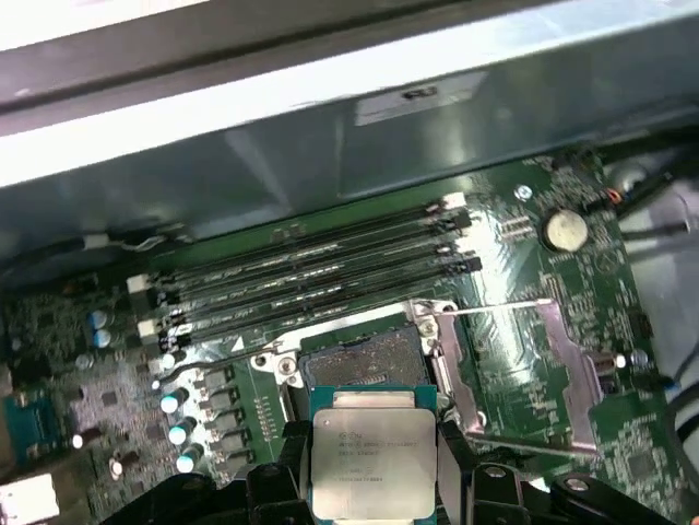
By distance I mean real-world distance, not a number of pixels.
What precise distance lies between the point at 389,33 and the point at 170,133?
3.5 centimetres

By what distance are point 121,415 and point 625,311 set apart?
0.253 meters

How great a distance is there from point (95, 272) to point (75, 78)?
0.173 meters

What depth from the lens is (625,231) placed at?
232 mm

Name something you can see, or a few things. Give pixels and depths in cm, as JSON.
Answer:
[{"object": "cpu", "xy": [370, 459], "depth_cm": 15.0}]

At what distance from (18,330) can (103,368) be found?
0.042m

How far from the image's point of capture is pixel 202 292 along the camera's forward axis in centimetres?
20.7

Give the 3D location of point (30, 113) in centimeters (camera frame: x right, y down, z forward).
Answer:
(-4.6, -2.2, 6.1)

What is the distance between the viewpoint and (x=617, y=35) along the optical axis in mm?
66

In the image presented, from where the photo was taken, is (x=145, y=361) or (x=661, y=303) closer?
(x=145, y=361)

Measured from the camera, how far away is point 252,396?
0.684 ft

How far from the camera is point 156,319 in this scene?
194 millimetres

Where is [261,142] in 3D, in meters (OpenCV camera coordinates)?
(-0.021, -0.030, 0.105)

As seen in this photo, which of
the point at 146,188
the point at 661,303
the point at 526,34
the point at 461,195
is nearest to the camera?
the point at 526,34

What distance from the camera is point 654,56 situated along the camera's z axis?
11.9cm

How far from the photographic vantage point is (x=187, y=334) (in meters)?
0.205

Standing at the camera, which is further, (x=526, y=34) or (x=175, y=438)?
(x=175, y=438)

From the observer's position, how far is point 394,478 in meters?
0.149
